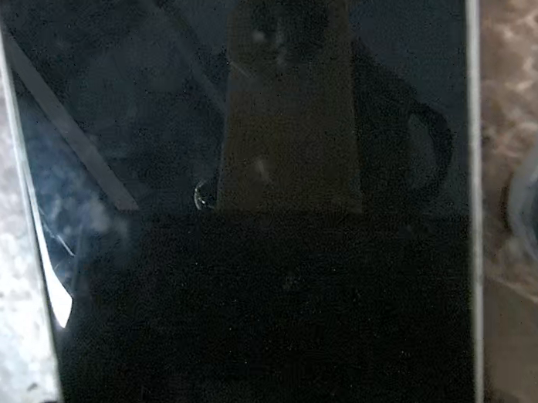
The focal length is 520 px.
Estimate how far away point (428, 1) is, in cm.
7.9
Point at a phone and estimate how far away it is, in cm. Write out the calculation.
Pixel: (238, 151)
Edges: (36, 236), (478, 228)
Size in pixels = sqrt((478 - 36)**2 + (236 - 228)**2) = 442 px
Physical size ~ 7.3 cm
Distance = focal length * physical size / size in pixels = 520 * 7.3 / 442 = 8.6 cm
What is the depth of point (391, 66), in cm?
8.0
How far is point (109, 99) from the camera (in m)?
0.083
